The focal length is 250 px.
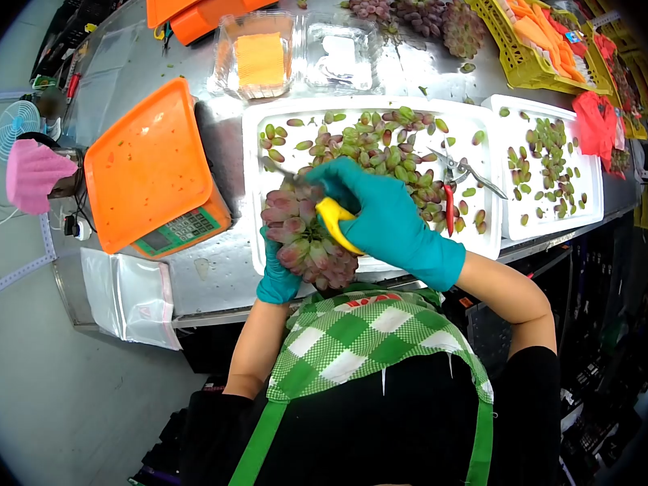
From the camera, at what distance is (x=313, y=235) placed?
0.261m

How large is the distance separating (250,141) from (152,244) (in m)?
0.280

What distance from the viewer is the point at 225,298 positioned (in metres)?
0.493

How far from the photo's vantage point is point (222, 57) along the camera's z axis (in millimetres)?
345

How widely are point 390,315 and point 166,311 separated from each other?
1.747ft

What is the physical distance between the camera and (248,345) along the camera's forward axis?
13.11 inches

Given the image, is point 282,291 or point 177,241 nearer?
point 282,291

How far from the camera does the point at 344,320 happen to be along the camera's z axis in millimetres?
221

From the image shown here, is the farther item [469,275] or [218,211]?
[218,211]

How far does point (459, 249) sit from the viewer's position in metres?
0.206

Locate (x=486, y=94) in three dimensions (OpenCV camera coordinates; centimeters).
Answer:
(35.7, -33.0, 38.7)

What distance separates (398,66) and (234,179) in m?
0.394

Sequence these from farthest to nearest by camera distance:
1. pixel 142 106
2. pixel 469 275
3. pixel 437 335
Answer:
pixel 142 106
pixel 469 275
pixel 437 335

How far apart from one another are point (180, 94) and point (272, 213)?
0.938 ft

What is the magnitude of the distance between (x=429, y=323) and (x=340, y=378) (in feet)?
0.302

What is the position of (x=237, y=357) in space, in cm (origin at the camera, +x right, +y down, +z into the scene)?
(-13.2, 17.5, 33.7)

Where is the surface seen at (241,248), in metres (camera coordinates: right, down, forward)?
(-0.158, 0.010, 0.461)

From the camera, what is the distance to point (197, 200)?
0.337 metres

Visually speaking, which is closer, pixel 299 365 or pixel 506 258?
pixel 299 365

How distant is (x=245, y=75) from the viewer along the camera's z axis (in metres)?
0.366

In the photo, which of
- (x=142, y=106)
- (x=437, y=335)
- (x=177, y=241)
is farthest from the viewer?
(x=177, y=241)

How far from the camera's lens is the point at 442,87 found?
1.295ft

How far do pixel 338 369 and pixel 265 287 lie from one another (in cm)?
18.2
